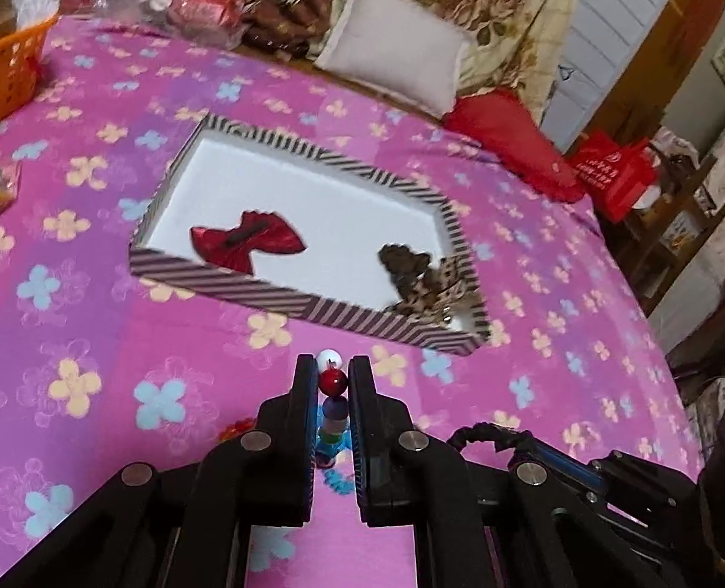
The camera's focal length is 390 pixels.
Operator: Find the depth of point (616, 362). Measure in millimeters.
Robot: 538mm from the camera.
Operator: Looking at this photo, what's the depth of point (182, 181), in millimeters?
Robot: Roughly 352mm from the viewpoint.
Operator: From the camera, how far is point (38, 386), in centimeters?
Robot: I'd say 18.3cm.
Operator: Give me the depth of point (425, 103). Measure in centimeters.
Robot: Depth: 94.7cm.
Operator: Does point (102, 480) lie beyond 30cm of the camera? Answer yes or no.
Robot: no
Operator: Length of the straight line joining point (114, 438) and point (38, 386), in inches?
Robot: Best guess: 2.6in.
